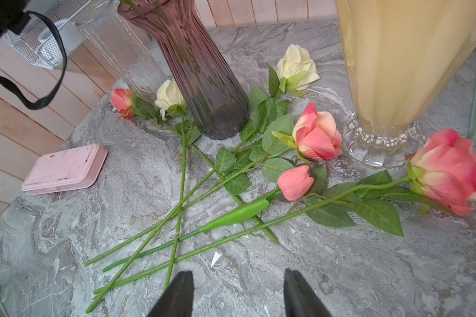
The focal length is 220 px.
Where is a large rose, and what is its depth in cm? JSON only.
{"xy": [449, 169], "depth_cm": 20.1}
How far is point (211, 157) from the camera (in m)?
0.391
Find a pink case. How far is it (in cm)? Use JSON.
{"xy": [64, 169], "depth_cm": 47.4}
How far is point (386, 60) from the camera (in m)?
0.163
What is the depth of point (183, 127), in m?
0.436
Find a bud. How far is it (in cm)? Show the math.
Pixel: (295, 183)
Endpoints: (281, 189), (312, 177)
Apparent size = sqrt((312 - 281)^2 + (189 - 177)^2) = 33 px
Actual size: about 4.1 cm
Depth = focal length * actual size / apparent size = 220 * 4.1 / 33 = 27.3 cm
